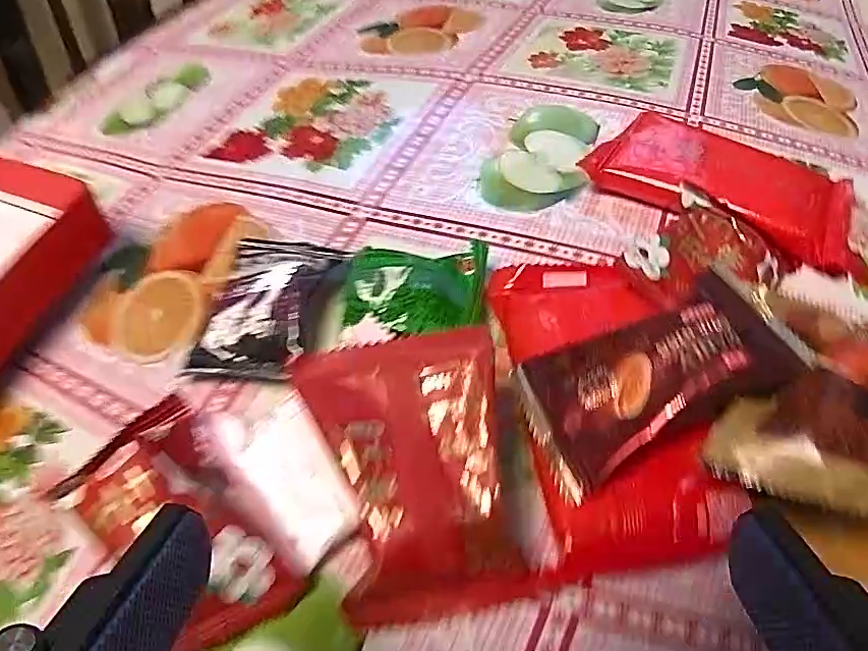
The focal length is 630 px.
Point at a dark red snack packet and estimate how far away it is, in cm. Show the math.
Position in the image: (403, 412)
Edge pixels: (388, 342), (437, 608)
Apparent span = √((437 − 388)² + (608 − 342)²) = 270 px
Real span ≈ 7.5 cm
Distance from the camera = focal length × real span ÷ apparent span = 630 × 7.5 ÷ 270 = 17.5 cm
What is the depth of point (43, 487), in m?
0.17
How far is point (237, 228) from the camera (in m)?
0.25
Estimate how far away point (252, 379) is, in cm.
20.1
